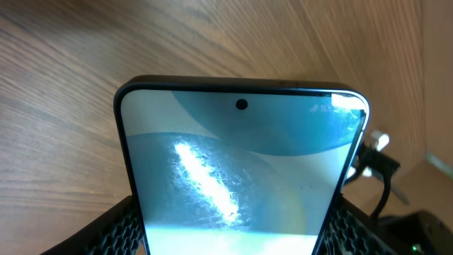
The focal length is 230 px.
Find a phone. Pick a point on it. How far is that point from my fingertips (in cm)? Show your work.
Where the fingertips would meet: pixel (225, 209), depth ≈ 9.5 cm
Phone: pixel (239, 145), depth ≈ 7.2 cm
Ahead = object depth - fingertip depth = 7.2 - 9.5 = -2.3 cm
Right of the fingertips ≈ 0.5 cm
Down from the fingertips ≈ -2.8 cm
Total distance = √(ahead² + right² + down²) = √((-2.3)² + 0.5² + (-2.8)²) = 3.7 cm
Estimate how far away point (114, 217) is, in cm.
7.5
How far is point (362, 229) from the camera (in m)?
0.07
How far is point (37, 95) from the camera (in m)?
0.23
